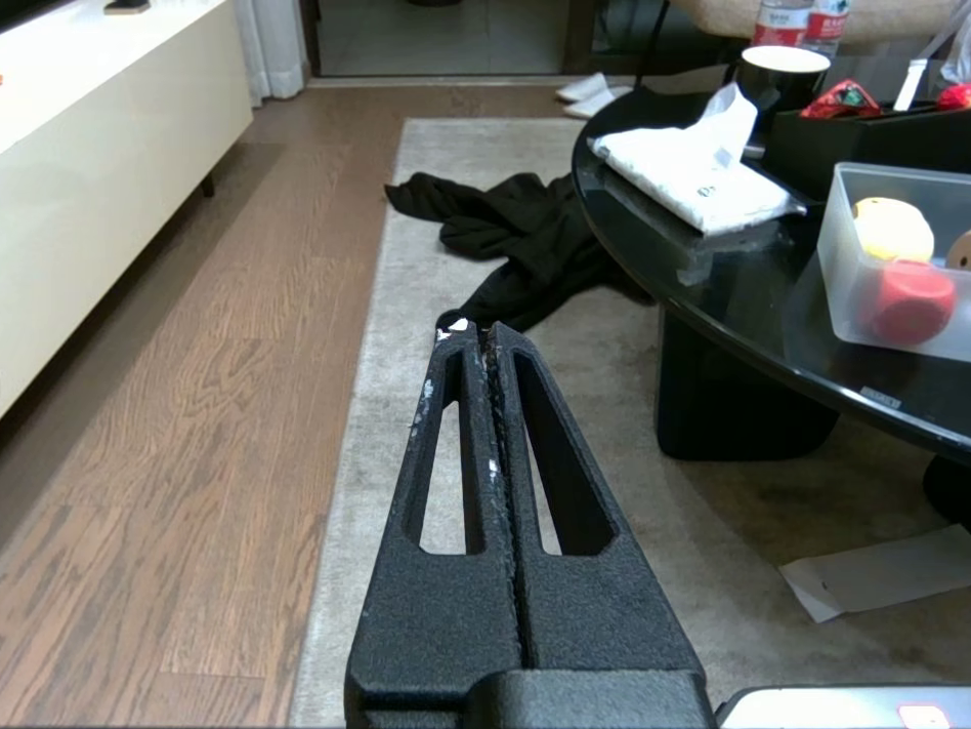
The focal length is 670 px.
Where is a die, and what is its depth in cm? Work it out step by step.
Position in the image: (896, 237)
Opposite edges: (856, 229), (931, 229)
Span in the image = 931 - 856 = 75 px
Real span ~ 5.6 cm
Depth = focal length * real span / span in the image = 670 * 5.6 / 75 = 50.0 cm
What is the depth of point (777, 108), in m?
0.722
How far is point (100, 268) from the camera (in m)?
1.138
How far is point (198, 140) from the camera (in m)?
1.442
